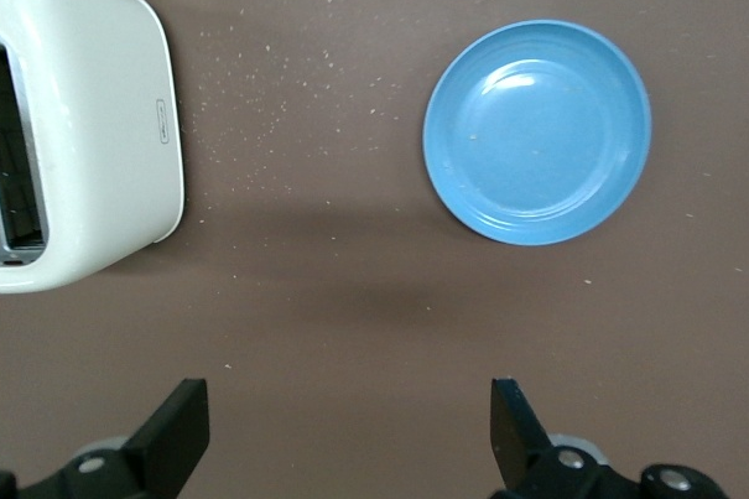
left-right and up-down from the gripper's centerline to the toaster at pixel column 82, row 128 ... 18 centimeters left, 10 centimeters up.
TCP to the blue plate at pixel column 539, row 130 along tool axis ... 28 centimeters.
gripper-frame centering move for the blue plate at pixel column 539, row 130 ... 15 centimeters right, 11 centimeters up.
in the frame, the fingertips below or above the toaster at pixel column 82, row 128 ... Below.
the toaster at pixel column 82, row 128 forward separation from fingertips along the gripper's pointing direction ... 15 centimeters.
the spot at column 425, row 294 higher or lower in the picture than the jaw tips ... Higher.
